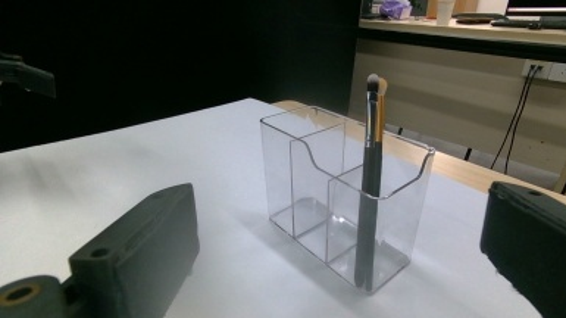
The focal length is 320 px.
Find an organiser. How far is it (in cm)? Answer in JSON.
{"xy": [346, 199], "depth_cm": 20.5}
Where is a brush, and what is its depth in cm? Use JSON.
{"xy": [368, 177], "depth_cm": 23.3}
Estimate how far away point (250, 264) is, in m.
0.257
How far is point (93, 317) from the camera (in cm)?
5.3
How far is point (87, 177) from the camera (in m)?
0.377
